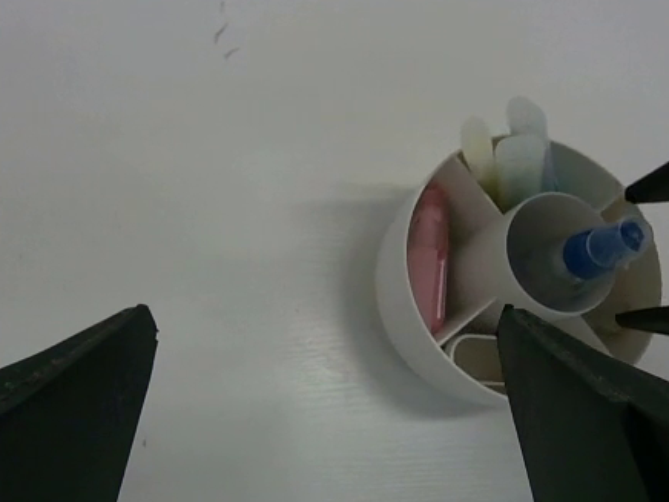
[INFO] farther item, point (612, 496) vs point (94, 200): Point (94, 200).
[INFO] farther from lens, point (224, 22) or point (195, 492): Point (224, 22).
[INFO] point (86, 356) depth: 11.3 centimetres.
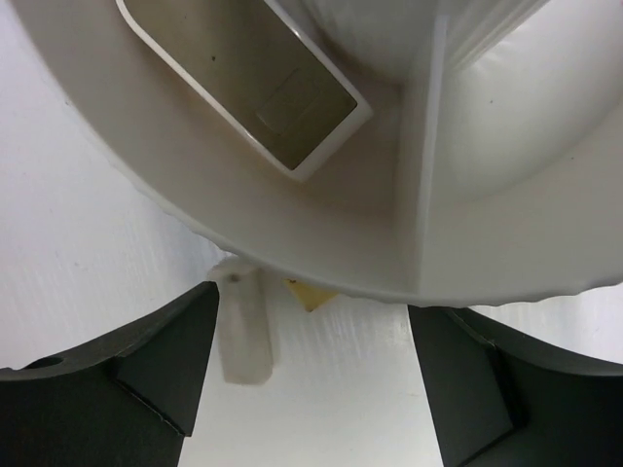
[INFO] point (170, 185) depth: 7.6 centimetres.
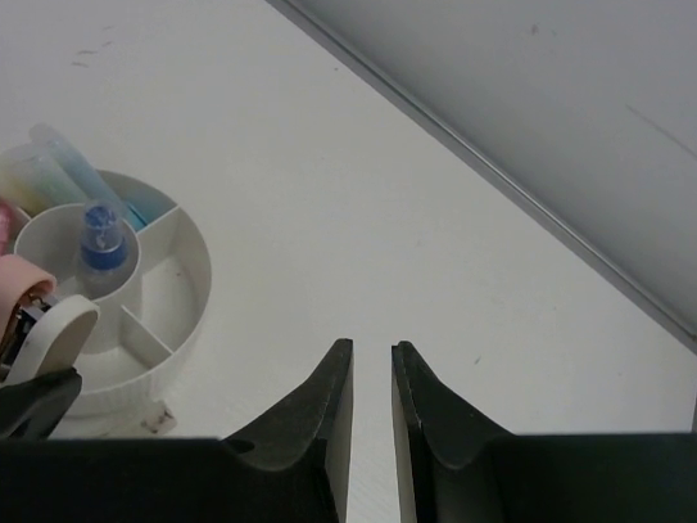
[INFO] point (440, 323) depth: 49.3 centimetres.
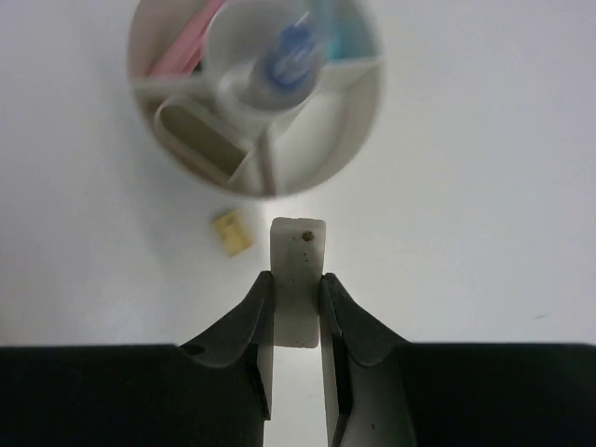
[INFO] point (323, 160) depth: 30.2 centimetres.
